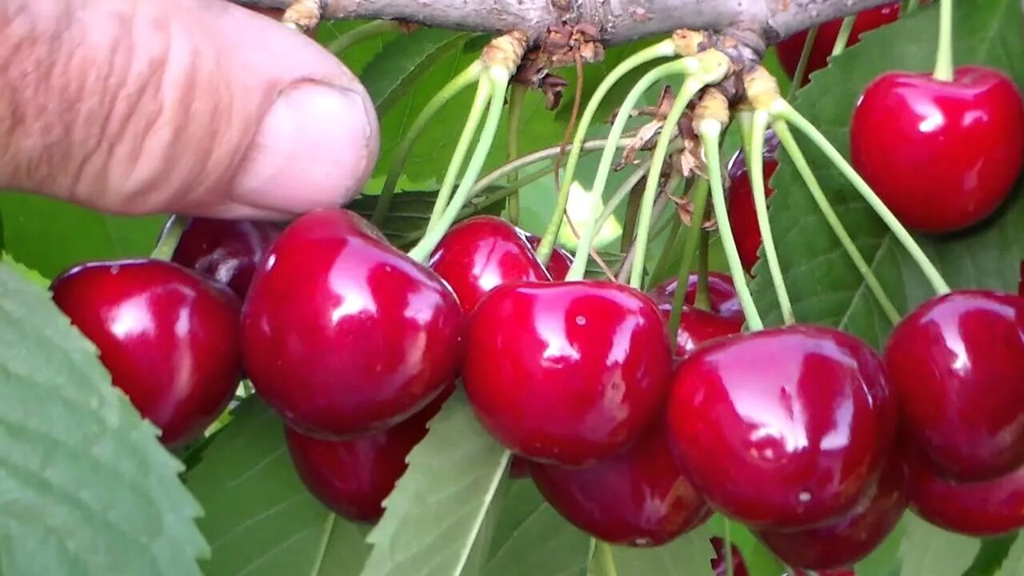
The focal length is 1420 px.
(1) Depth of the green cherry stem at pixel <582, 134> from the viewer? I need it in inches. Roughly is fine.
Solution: About 7 in.
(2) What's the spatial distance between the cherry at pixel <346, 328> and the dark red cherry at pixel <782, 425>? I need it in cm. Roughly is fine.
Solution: roughly 5 cm
